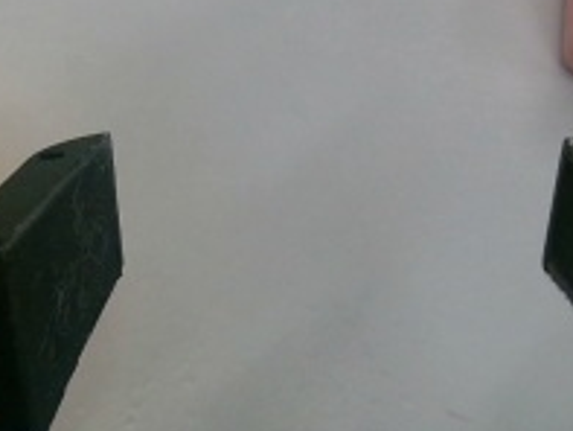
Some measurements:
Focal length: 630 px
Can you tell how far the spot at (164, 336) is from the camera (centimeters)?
19 centimeters
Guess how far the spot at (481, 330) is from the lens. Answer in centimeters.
19 centimeters
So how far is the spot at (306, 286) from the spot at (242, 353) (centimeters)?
3 centimeters
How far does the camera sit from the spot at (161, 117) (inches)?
9 inches
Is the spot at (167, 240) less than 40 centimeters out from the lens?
yes
